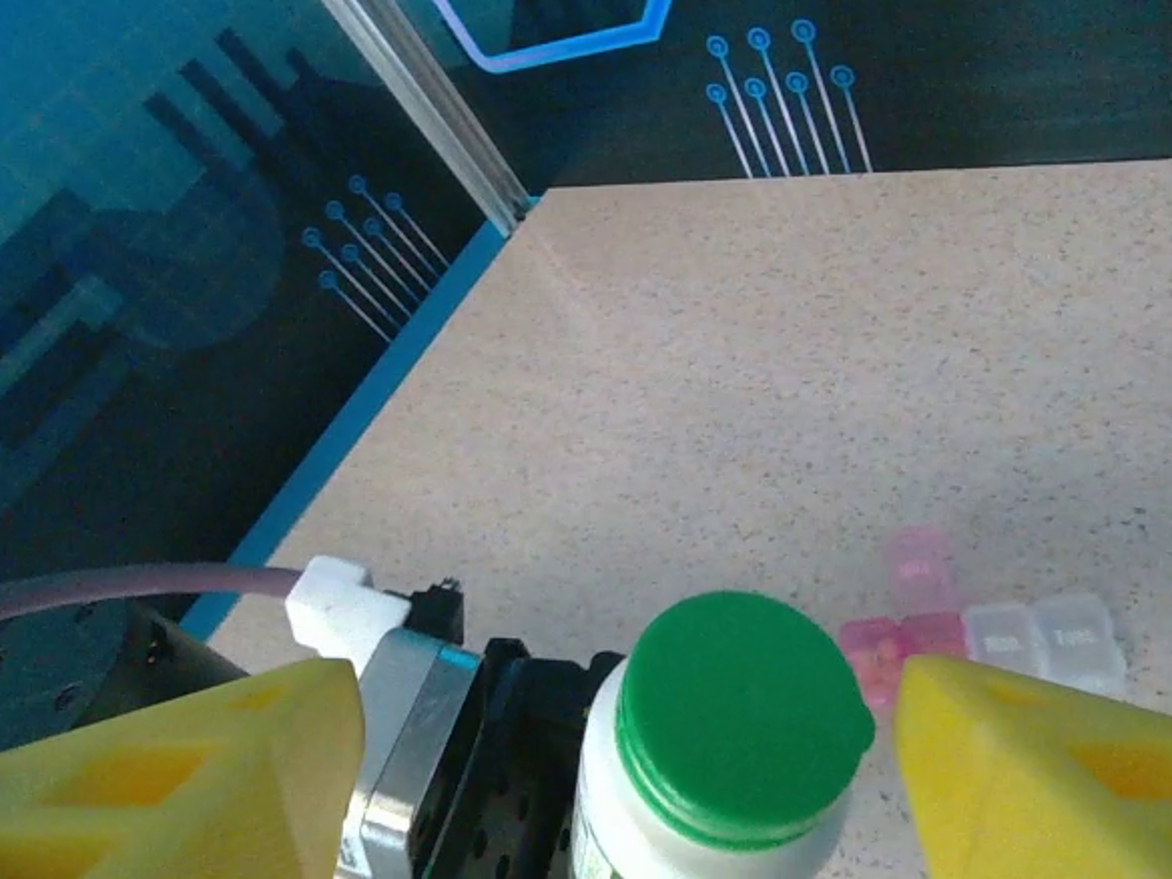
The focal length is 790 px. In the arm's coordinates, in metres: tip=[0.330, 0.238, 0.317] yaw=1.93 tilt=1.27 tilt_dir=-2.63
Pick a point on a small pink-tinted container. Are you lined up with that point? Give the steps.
Small pink-tinted container: pixel (918, 552)
Going straight down, the gripper lands at: (699, 759)
Error right in the picture ≈ 0.023 m
Error up in the picture ≈ 0.188 m
Picture right, in the arm's axes = (cos(yaw), sin(yaw)) = (cos(1.93), sin(1.93)) = (-0.352, 0.936)
Picture up, in the arm's axes = (-sin(yaw), cos(yaw)) = (-0.936, -0.352)
Move = error right * picture right + error up * picture up = 0.023 * (-0.352, 0.936) + 0.188 * (-0.936, -0.352) = (-0.184, -0.045) m
New position = tip + move = (0.330, 0.238) + (-0.184, -0.045) = (0.146, 0.193) m
Length of the move = sqrt((-0.184)^2 + (-0.045)^2) = 0.189 m
Lined up (within 0.02 m)? 0.189 >= 0.02, so no
